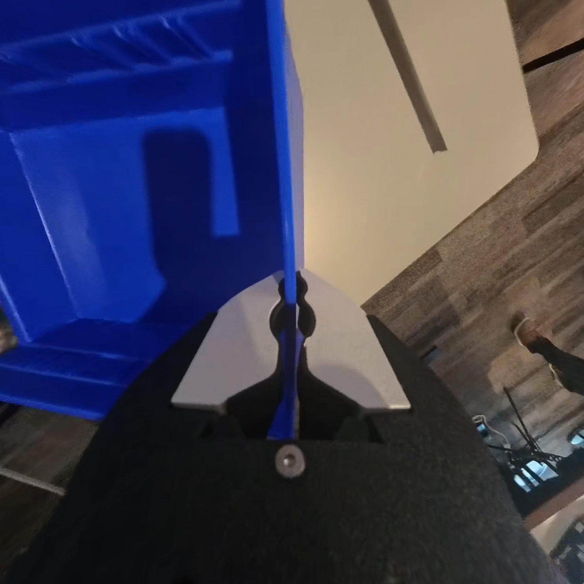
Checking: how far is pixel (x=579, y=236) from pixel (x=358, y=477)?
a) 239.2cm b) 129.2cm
a) 239.2cm
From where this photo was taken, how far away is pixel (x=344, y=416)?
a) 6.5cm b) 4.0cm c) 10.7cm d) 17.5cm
a) 6.5cm
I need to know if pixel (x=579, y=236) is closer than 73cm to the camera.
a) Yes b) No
b) No
